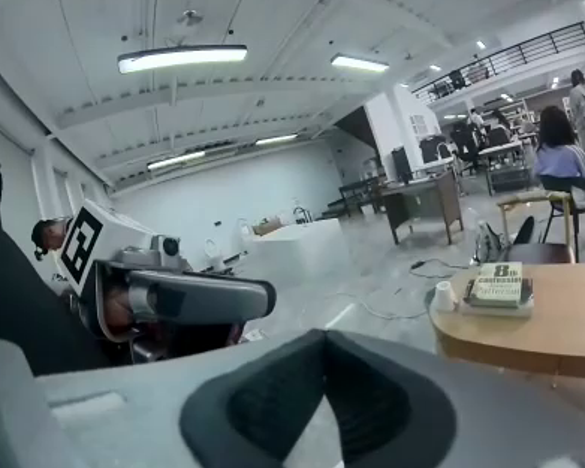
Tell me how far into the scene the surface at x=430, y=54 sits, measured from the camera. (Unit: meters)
~2.910 m.

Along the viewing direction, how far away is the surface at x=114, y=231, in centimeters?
~16.4 cm.

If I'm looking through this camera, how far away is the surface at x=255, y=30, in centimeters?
~192.6 cm.

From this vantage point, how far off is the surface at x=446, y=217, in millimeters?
~2070 mm.

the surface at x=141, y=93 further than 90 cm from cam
Yep.

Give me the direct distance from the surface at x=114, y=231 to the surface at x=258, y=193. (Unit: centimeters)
~495.8 cm.

